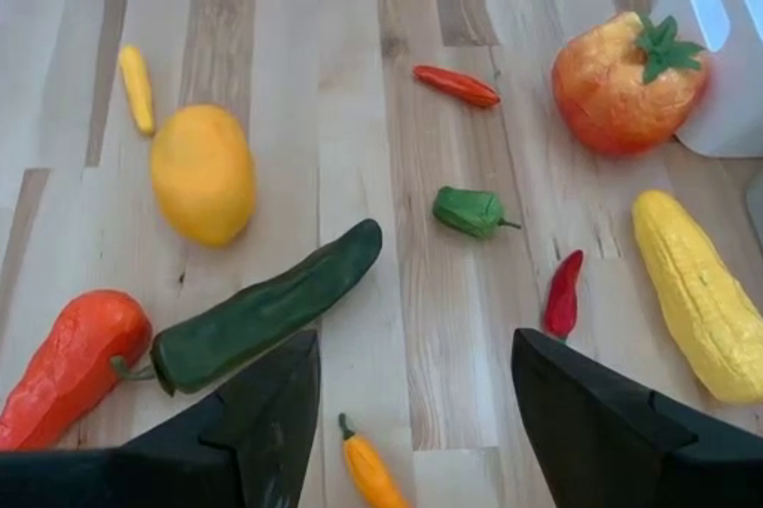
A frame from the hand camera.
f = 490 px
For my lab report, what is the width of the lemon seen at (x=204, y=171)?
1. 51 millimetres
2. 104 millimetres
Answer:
1.
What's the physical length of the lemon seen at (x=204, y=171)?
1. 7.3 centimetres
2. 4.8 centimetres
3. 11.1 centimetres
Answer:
1.
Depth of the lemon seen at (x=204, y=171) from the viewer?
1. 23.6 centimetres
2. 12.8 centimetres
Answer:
1.
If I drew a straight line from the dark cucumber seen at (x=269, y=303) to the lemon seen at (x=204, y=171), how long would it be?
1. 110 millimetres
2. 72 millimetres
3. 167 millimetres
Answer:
2.
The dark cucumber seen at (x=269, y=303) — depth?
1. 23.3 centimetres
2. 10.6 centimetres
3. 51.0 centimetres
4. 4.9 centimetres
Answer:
1.
